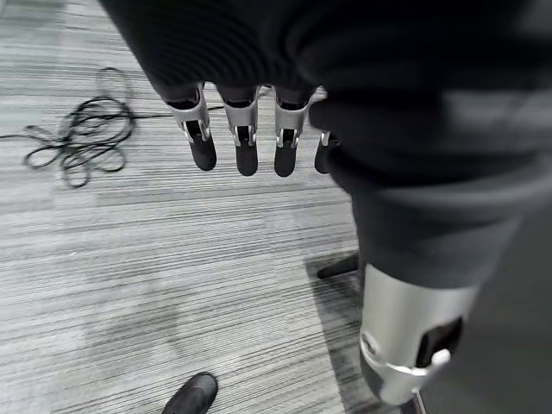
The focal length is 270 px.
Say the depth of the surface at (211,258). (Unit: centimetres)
63.4
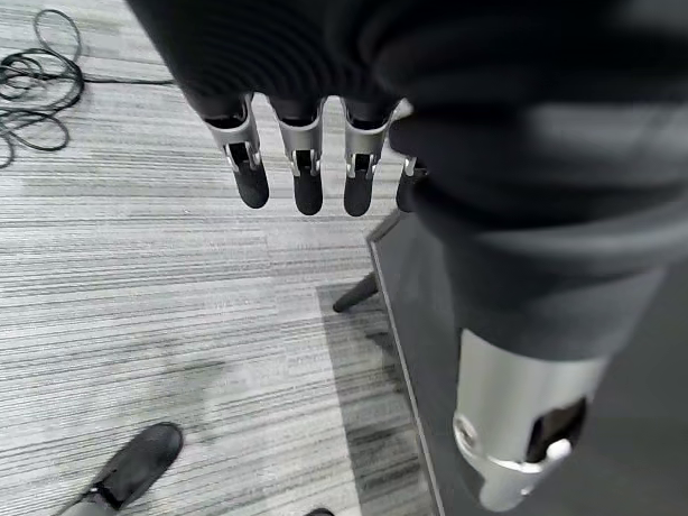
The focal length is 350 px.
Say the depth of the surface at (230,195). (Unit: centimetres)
69.5
